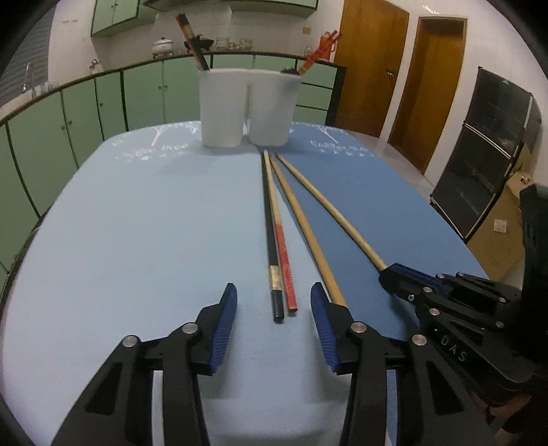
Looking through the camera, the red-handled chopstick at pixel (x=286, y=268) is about 15.0 centimetres away.
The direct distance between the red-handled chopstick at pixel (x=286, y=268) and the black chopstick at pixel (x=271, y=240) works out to 3.0 centimetres.
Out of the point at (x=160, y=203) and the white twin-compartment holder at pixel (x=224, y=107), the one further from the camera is the white twin-compartment holder at pixel (x=224, y=107).
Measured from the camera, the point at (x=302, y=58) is 133.3 centimetres away.
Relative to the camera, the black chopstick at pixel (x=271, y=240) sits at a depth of 17.1 centimetres.
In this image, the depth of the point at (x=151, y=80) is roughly 130.4 centimetres.
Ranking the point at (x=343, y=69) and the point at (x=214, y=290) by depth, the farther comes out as the point at (x=343, y=69).
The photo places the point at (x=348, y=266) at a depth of 16.5 centimetres.
